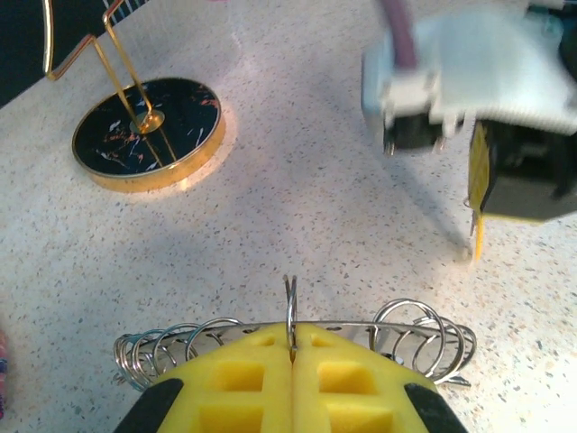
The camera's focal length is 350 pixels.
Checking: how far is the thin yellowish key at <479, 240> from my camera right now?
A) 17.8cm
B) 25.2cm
B) 25.2cm
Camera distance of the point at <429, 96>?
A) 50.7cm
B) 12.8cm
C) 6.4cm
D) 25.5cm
B) 12.8cm
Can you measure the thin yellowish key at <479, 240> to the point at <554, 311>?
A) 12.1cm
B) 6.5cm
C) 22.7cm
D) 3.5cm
B) 6.5cm
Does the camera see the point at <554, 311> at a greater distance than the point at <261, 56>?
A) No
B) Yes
A) No
